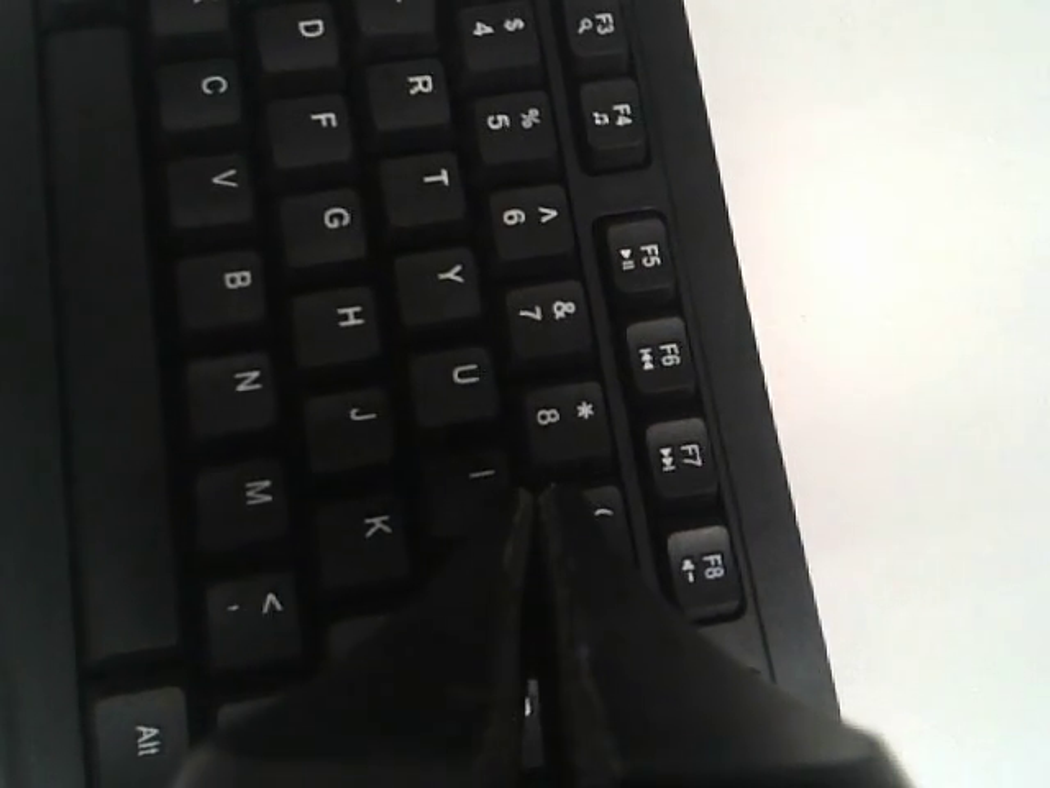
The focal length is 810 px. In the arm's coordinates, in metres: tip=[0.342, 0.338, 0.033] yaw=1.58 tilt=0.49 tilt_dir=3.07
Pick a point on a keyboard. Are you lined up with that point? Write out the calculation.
Keyboard: at (330, 247)
Spot straight below the gripper: (524, 570)
Offset right in the image: about -0.036 m
Offset up in the image: about 0.056 m
Image right, in the arm's axes = (cos(yaw), sin(yaw)) = (cos(1.58), sin(1.58)) = (-0.009, 1.000)
Image up, in the arm's axes = (-sin(yaw), cos(yaw)) = (-1.000, -0.009)
Move = offset right * image right + offset up * image up = -0.036 * (-0.009, 1.000) + 0.056 * (-1.000, -0.009) = (-0.056, -0.037) m
New position = tip + move = (0.342, 0.338) + (-0.056, -0.037) = (0.286, 0.301) m
Length of the move = sqrt((-0.056)^2 + (-0.037)^2) = 0.067 m
Lined up (within 0.02 m)? 0.067 >= 0.02, so no
